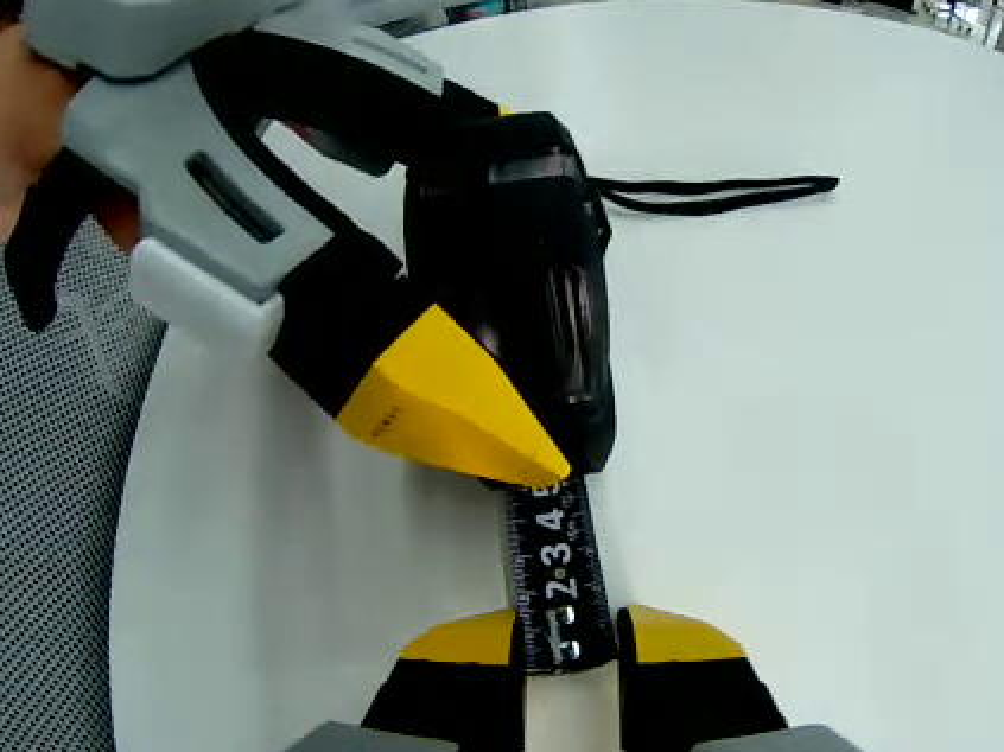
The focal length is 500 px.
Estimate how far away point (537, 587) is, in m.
0.114
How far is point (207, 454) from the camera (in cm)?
15.8
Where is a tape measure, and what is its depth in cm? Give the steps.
Location: (556, 582)
Endpoints: (511, 587), (600, 569)
Size in pixels = √((600 - 511)² + (587 - 569)²) = 91 px
Real size ≈ 2.2 cm
Depth = focal length · real size / size in pixels = 500 · 2.2 / 91 = 12.1 cm
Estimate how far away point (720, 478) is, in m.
0.144
